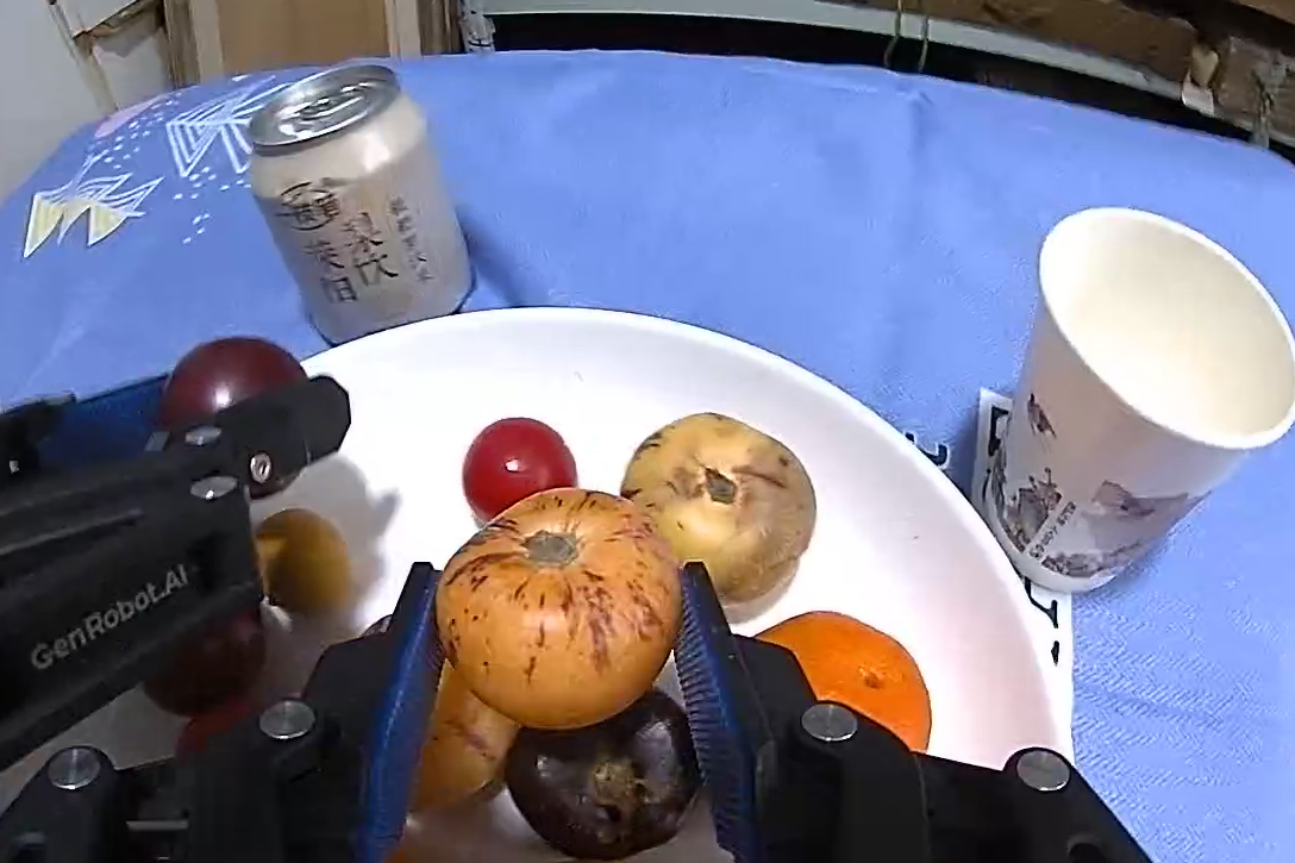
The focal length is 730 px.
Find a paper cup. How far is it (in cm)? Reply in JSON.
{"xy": [1140, 396], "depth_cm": 10.9}
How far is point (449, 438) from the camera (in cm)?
20.7
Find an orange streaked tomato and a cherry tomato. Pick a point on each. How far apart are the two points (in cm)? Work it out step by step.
Orange streaked tomato: pixel (554, 602), depth ~ 10.1 cm
Cherry tomato: pixel (518, 464), depth ~ 18.1 cm
Gap across the image ~ 1.6 cm
Depth gap = 18.1 - 10.1 = 8.0 cm
Straight-line distance = sqrt(gap across the image**2 + depth gap**2) = sqrt(1.6**2 + 8.0**2) = 8.2 cm
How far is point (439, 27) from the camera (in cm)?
105.4
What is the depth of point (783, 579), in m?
0.156
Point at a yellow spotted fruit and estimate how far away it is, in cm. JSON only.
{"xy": [718, 496], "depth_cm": 15.4}
